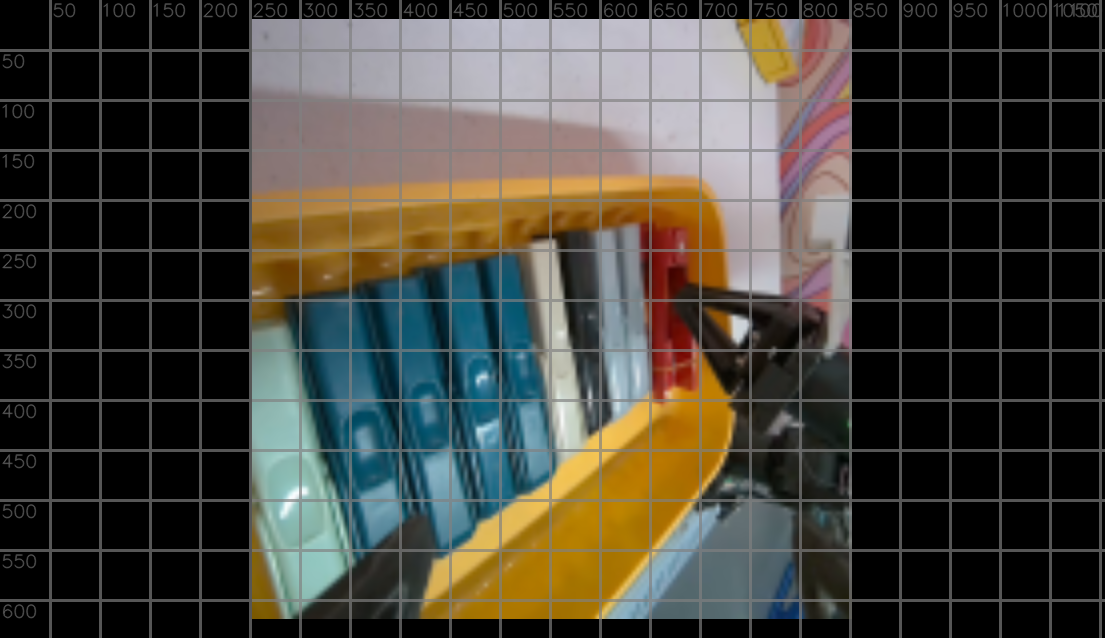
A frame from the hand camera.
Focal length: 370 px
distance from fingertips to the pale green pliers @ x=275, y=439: 133 mm
